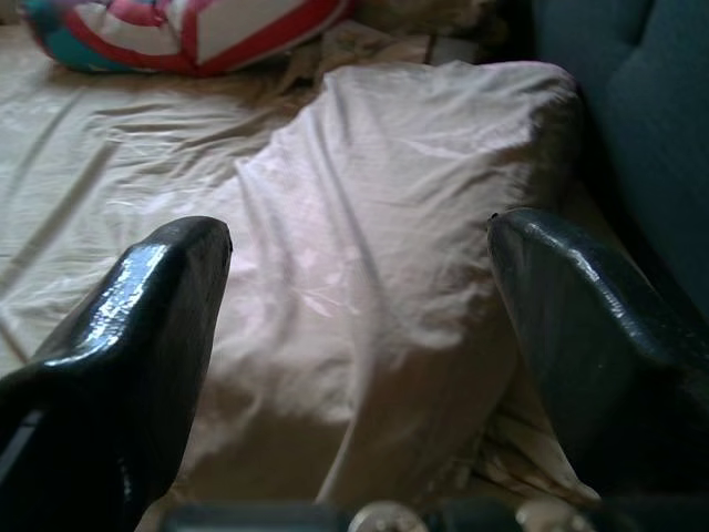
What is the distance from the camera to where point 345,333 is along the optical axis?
1.020ft

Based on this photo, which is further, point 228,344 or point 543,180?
point 543,180

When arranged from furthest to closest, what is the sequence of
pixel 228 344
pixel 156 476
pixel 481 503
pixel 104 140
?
pixel 104 140 → pixel 228 344 → pixel 156 476 → pixel 481 503

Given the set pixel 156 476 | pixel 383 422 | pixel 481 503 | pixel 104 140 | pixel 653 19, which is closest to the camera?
pixel 481 503

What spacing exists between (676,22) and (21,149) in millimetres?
1012

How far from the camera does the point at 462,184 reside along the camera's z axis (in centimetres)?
41.7

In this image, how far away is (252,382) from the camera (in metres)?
0.306

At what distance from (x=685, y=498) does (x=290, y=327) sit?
0.288 meters

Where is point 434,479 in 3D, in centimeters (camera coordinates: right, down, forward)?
(5.5, 14.4, 29.5)

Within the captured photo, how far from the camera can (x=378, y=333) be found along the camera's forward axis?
29.6cm

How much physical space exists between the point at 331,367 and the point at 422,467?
0.280ft

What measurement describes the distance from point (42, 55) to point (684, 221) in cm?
142.1

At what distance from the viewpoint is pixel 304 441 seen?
28.2cm

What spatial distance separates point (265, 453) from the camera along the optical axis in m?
0.299

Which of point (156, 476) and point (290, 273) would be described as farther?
point (290, 273)

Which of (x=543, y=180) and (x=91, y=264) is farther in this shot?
(x=91, y=264)

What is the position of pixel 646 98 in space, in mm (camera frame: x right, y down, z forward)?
(300, -167, 451)

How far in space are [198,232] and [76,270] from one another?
59.0cm

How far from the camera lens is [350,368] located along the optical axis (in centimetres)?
28.9

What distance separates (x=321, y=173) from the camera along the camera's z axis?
48.6 centimetres

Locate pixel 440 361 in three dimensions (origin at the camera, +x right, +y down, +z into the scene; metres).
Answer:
(0.059, 0.067, 0.300)

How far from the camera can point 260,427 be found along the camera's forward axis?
0.298m

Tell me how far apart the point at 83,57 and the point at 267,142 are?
57.6cm
